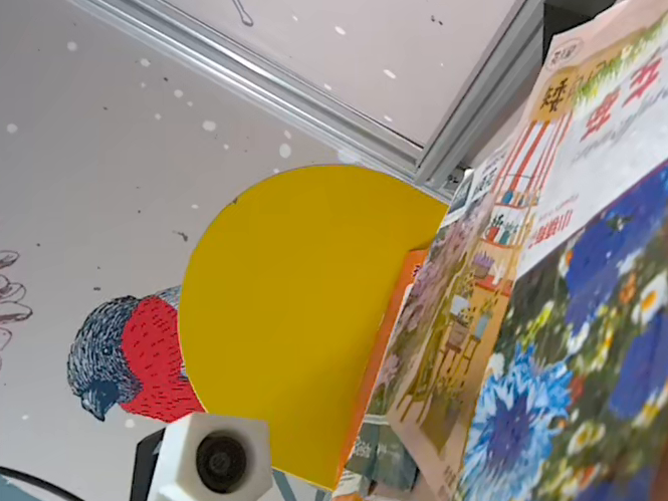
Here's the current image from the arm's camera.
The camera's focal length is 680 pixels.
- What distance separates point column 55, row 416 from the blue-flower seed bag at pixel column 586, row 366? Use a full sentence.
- The real-world distance between point column 55, row 416 and the blue-flower seed bag at pixel column 586, row 366 is approximately 0.732 m.
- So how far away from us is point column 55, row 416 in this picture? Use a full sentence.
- Looking through the camera, point column 55, row 416 is about 0.783 m away.
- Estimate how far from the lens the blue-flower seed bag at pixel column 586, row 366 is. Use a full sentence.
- In camera coordinates, the blue-flower seed bag at pixel column 586, row 366 has a depth of 0.132 m.
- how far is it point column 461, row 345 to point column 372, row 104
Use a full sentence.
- The direct distance between point column 461, row 345 and point column 372, row 104 works out to 0.583 m.
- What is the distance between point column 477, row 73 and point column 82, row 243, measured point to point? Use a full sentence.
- Point column 477, row 73 and point column 82, row 243 sit about 0.448 m from each other.
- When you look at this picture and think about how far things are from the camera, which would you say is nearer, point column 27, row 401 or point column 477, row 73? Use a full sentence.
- Between point column 27, row 401 and point column 477, row 73, the one more in the foreground is point column 477, row 73.
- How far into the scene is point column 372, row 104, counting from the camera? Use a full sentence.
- Looking through the camera, point column 372, row 104 is about 0.799 m away.
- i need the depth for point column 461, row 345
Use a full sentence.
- In this image, the depth of point column 461, row 345 is roughly 0.246 m.
